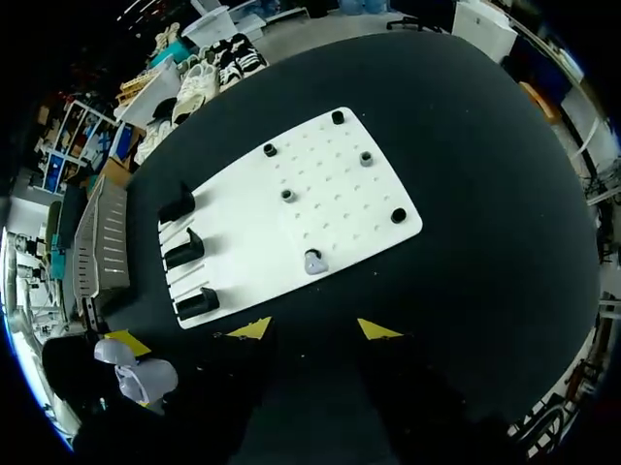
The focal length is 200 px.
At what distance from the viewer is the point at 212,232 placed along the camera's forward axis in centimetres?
20.9

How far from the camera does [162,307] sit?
230 mm

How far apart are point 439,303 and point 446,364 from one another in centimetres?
6.9

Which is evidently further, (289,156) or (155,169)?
(155,169)

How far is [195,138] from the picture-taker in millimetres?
256

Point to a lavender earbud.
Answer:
[314,263]

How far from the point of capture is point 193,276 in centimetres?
21.0

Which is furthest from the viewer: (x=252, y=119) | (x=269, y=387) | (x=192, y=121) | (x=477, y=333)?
(x=192, y=121)

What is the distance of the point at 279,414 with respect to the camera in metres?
0.176

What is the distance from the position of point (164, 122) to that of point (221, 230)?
832mm

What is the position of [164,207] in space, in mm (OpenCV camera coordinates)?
(-188, -44, 203)

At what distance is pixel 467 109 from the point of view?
0.538ft

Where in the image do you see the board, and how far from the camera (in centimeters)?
(244, 227), 20.0 centimeters

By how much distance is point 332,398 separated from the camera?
0.166 metres

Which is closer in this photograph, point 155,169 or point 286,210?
point 286,210

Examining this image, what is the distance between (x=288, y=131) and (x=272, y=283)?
16.4cm

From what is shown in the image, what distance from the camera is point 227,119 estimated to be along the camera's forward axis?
243 millimetres

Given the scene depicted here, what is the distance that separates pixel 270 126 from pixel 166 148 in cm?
23.1

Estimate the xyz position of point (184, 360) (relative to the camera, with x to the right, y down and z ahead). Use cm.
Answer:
(-18.5, 16.8, 21.2)
